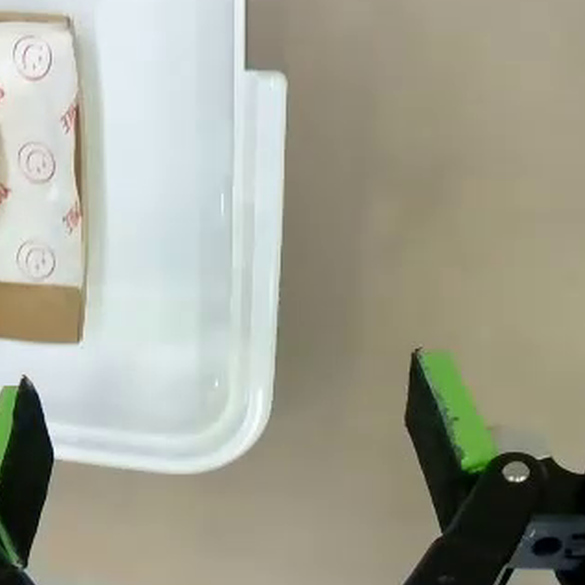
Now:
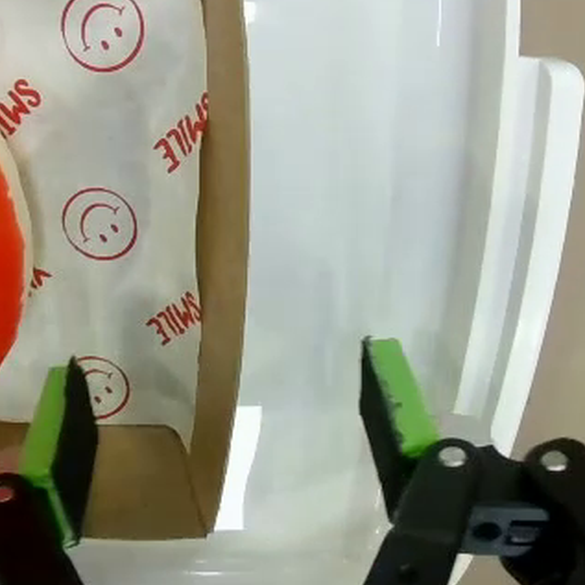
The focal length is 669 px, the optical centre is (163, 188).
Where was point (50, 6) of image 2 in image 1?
[7, 45]
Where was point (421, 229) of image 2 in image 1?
[213, 172]
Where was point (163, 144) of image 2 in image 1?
[63, 119]
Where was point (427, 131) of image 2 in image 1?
[211, 114]
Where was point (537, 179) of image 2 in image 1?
[260, 141]
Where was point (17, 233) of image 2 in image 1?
out of view
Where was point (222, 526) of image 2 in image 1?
[113, 363]
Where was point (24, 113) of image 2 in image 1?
out of view
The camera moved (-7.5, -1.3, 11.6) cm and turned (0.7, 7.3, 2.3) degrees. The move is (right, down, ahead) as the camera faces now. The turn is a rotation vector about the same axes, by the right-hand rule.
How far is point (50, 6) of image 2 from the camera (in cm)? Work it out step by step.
Match in image 1: (7, 45)
Lens distortion: too large to triangulate
Estimated depth ≈ 13.6 cm
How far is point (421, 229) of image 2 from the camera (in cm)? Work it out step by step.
Match in image 1: (213, 172)
Lens distortion: too large to triangulate
Estimated depth ≈ 14.8 cm
